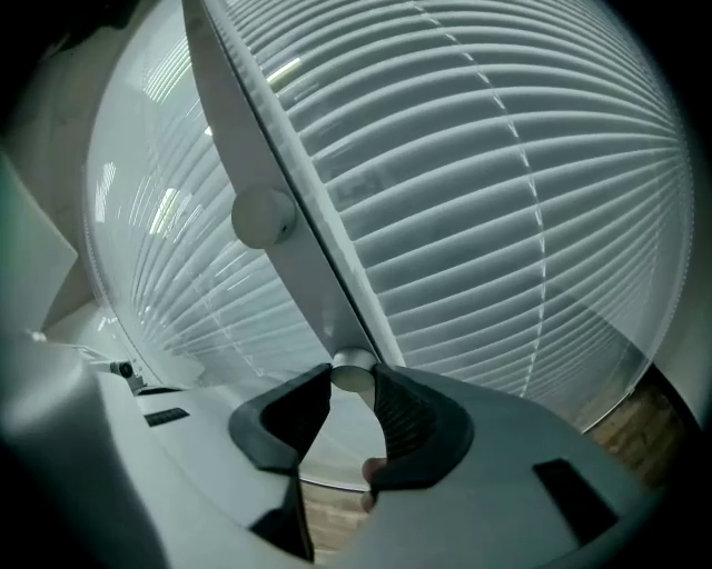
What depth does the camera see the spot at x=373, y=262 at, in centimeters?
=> Somewhere near 12.6 cm.
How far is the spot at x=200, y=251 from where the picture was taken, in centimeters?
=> Around 14.8 cm.
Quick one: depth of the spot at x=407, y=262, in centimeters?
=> That's 12.4 cm.
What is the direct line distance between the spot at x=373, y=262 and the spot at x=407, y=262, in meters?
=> They're about 0.026 m apart.
